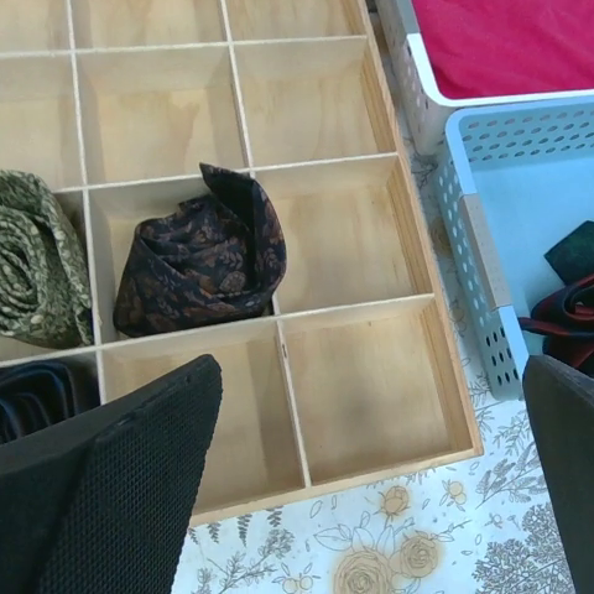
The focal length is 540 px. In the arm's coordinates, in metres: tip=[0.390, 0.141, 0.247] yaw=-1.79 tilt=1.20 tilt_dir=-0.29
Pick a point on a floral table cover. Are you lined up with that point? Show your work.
Floral table cover: pixel (446, 531)
Where the gripper would land if it went straight down: (321, 435)
Gap right in the image ≈ 0.089 m
Gap up in the image ≈ -0.064 m
Image right, in the arm's axes = (cos(yaw), sin(yaw)) = (cos(-1.79), sin(-1.79)) = (-0.217, -0.976)
Image up, in the arm's axes = (-sin(yaw), cos(yaw)) = (0.976, -0.217)
Move = gap right · image right + gap up · image up = 0.089 · (-0.217, -0.976) + (-0.064) · (0.976, -0.217) = (-0.082, -0.073) m
Target = tip + move = (0.390, 0.141) + (-0.082, -0.073) = (0.308, 0.068) m
Distance to move = √((-0.082)² + (-0.073)²) = 0.110 m
Lined up (within 0.02 m)? 0.110 ≥ 0.02, so no
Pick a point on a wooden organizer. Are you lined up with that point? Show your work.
Wooden organizer: pixel (95, 93)
Where the gripper would land if it went straight down: (321, 435)
Gap right in the image ≈ -0.181 m
Gap up in the image ≈ 0.254 m
Image right, in the arm's axes = (cos(yaw), sin(yaw)) = (cos(-1.79), sin(-1.79)) = (-0.217, -0.976)
Image up, in the arm's axes = (-sin(yaw), cos(yaw)) = (0.976, -0.217)
Move = gap right · image right + gap up · image up = -0.181 · (-0.217, -0.976) + 0.254 · (0.976, -0.217) = (0.287, 0.122) m
Target = tip + move = (0.390, 0.141) + (0.287, 0.122) = (0.677, 0.263) m
Distance to move = √(0.287² + 0.122²) = 0.312 m
Lined up (within 0.02 m)? 0.312 ≥ 0.02, so no
